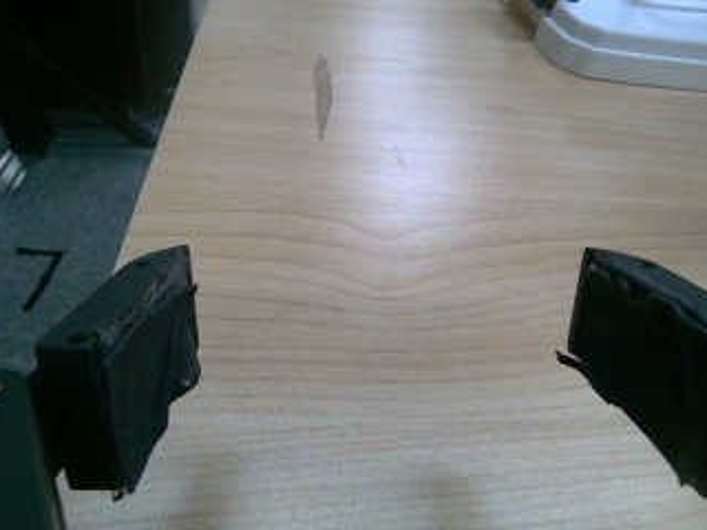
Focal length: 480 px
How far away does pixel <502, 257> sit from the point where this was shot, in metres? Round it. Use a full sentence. Looking through the camera, pixel <502, 257> is about 0.21 m away.
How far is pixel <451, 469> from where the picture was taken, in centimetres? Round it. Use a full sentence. In camera coordinates, pixel <451, 469> has a depth of 14 cm.
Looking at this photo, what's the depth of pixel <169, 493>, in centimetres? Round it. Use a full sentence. Pixel <169, 493> sits 12 cm from the camera.
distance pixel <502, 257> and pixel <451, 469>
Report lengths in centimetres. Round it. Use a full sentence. In the real scene, pixel <502, 257> and pixel <451, 469> are separated by 10 cm, point to point.
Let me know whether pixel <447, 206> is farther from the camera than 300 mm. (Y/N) N.
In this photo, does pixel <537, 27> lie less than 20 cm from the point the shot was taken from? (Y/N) N.
